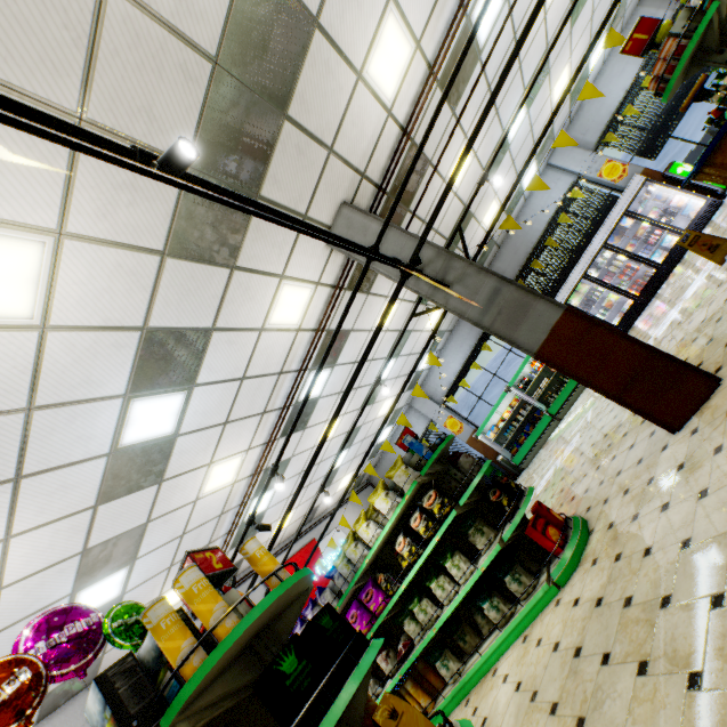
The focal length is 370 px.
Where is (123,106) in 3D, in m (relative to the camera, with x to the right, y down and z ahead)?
(-1.89, -2.02, 2.88)

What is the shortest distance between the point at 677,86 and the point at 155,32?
5075mm

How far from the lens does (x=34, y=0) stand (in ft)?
7.44

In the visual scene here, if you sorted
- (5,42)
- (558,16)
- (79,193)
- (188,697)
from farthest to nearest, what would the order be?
(558,16) → (79,193) → (5,42) → (188,697)

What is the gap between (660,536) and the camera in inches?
114

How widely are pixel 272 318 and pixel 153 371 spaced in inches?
72.3

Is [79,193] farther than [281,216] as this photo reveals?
Yes

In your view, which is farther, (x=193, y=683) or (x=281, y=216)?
(x=281, y=216)

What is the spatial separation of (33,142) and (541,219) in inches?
551

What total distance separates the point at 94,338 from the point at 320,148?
341 centimetres

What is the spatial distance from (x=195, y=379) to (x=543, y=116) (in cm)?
1135

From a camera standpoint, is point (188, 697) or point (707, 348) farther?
point (707, 348)

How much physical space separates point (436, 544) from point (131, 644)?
12.3ft

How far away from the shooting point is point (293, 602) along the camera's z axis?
2.45 m

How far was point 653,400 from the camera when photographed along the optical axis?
383 centimetres

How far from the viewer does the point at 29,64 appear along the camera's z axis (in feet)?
7.82

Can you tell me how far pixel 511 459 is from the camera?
13.1m

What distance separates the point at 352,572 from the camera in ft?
18.1

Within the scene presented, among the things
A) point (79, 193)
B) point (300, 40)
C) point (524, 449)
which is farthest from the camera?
point (524, 449)

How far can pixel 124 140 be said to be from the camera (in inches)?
118

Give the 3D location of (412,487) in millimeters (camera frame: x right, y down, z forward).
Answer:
(634, 1609, 4724)

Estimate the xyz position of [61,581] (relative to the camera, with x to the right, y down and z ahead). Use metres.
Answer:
(-4.22, 3.04, 5.11)

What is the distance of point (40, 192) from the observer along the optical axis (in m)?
2.76
